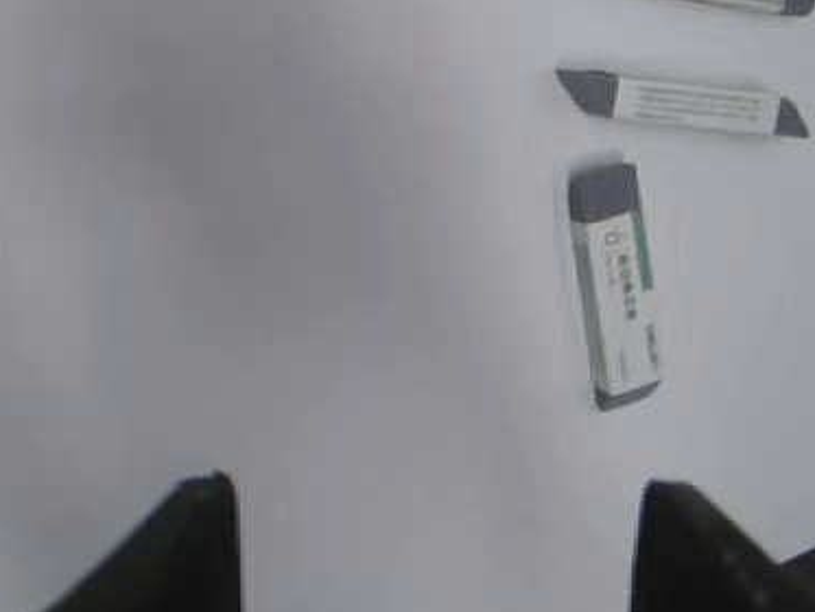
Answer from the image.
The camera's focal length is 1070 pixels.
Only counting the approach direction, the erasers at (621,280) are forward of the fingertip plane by 14.3 centimeters.
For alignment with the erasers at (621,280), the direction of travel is right.
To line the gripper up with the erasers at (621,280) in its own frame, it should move 4.8 centimeters to the right and 2.3 centimeters down.
